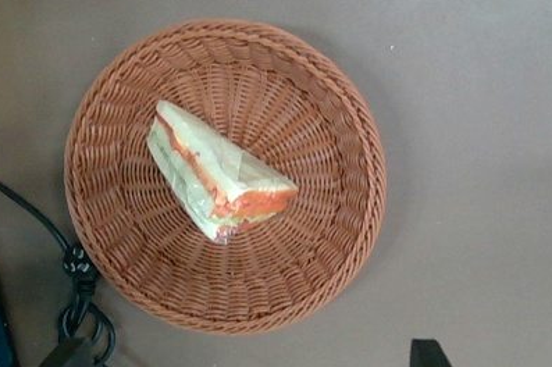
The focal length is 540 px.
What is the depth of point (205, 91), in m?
0.508
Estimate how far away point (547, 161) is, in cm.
52.7
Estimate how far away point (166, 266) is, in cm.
54.5
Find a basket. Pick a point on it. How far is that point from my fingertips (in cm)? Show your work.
Where the fingertips would meet: pixel (255, 348), depth ≈ 16.3 cm
Basket: pixel (250, 78), depth ≈ 50.7 cm
Forward = object depth - fingertip depth = 50.7 - 16.3 = 34.4 cm
Right of the fingertips ≈ -3.0 cm
Down from the fingertips ≈ -14.3 cm
Straight-line distance = √(forward² + right² + down²) = √(34.4² + (-3.0)² + (-14.3)²) = 37.4 cm
